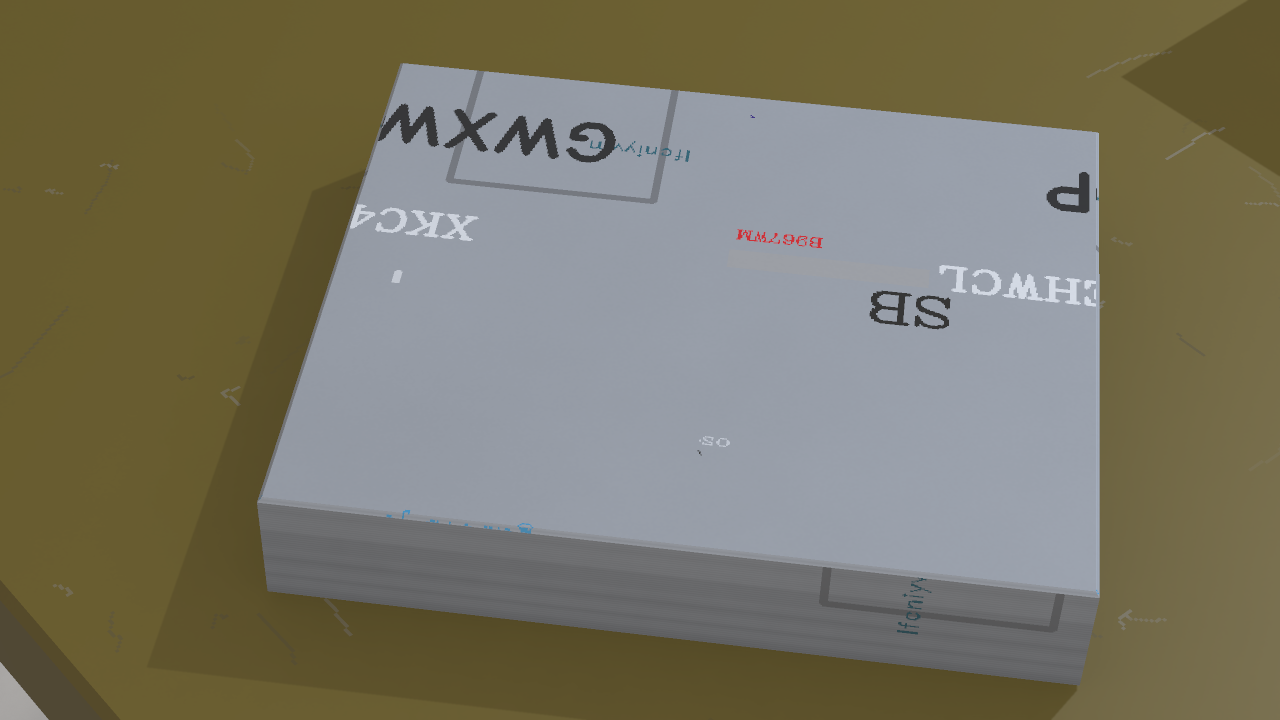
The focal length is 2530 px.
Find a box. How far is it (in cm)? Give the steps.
Position in the image: (708, 376)
Opposite edges: (317, 319), (1098, 410)
Apparent size = sqrt((1098 - 317)**2 + (410 - 319)**2) = 786 px
Physical size ~ 15.5 cm
Depth = focal length * physical size / apparent size = 2530 * 15.5 / 786 = 49.9 cm
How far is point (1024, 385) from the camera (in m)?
0.495
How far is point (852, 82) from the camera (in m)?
0.607
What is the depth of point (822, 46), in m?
0.617
